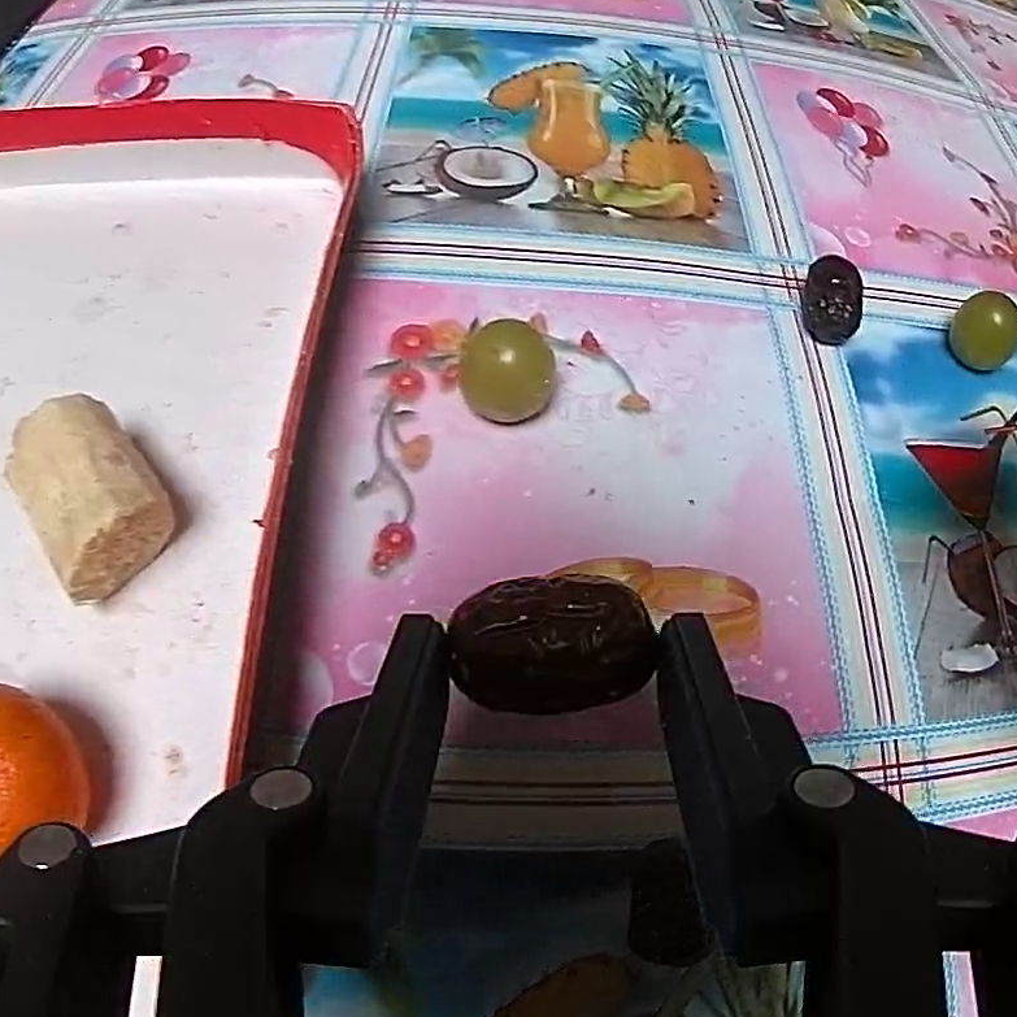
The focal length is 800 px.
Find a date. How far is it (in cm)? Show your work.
Location: (555, 646)
Edges: (550, 576), (555, 716)
Span in pixels = √((555 - 550)² + (716 - 576)²) = 140 px
Real span ≈ 2.2 cm
Distance = focal length × real span / span in pixels = 800 × 2.2 / 140 = 12.6 cm
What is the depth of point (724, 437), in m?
0.206
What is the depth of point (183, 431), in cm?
18.3
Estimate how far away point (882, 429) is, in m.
0.214
